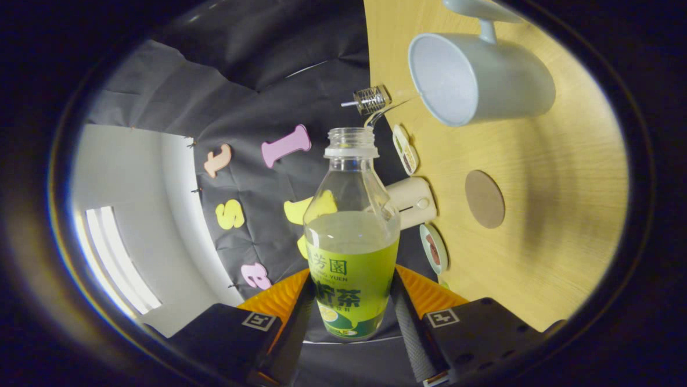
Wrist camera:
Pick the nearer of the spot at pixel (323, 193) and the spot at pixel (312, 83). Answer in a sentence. That would be the spot at pixel (323, 193).
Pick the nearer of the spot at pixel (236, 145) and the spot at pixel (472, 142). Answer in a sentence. That would be the spot at pixel (472, 142).
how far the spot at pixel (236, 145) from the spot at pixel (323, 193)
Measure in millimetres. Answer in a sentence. I'd say 1093 mm.
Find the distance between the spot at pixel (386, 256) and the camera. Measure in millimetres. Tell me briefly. About 99 mm.
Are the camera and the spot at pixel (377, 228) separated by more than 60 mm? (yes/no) Yes
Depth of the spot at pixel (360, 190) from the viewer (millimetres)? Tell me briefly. 100 mm.
